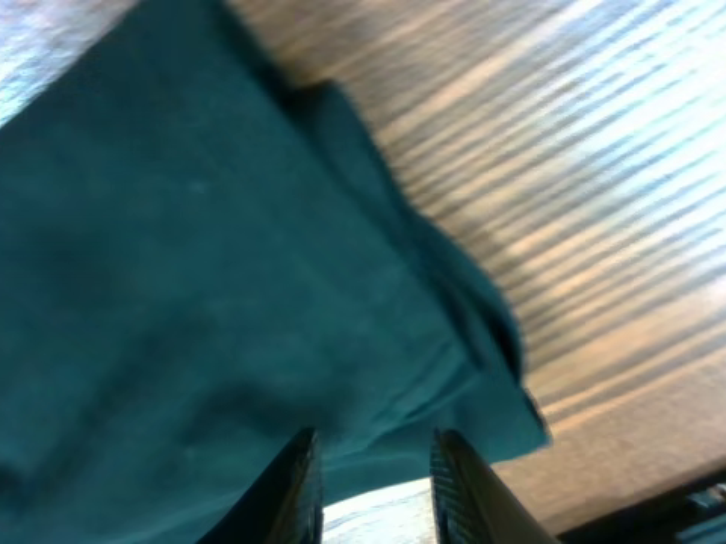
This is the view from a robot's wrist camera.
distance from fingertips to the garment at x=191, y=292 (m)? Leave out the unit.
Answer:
0.076
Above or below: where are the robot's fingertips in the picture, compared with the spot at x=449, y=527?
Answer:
above
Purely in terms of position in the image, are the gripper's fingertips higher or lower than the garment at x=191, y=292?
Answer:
lower
